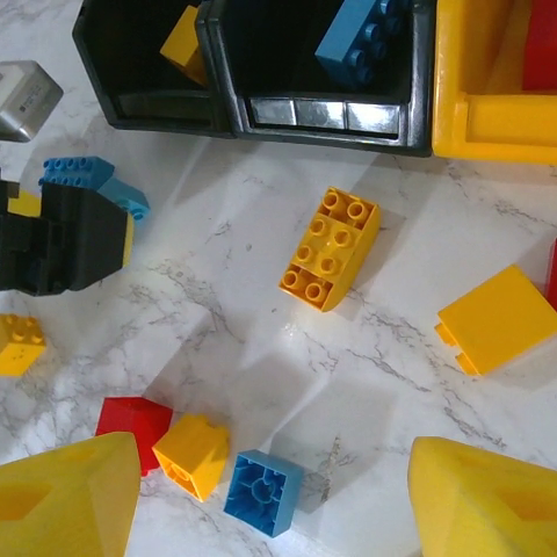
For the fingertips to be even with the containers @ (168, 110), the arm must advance 10 inches.
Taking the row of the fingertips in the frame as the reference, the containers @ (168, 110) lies above it.
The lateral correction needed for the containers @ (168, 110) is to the left.
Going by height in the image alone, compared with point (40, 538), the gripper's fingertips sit higher.
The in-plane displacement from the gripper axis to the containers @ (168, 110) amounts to 3 inches left and 2 inches up.
